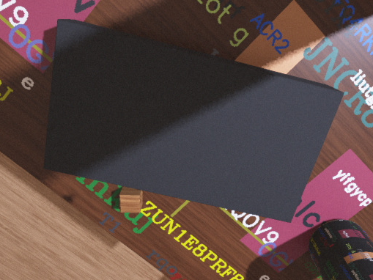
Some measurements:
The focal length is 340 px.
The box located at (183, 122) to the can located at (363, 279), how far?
21.4 centimetres

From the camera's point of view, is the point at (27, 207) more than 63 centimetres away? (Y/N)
Y

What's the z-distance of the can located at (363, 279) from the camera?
29.3 centimetres

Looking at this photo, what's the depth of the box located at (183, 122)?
30.3 centimetres

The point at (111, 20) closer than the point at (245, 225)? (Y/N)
Y

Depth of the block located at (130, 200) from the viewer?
35.4 centimetres

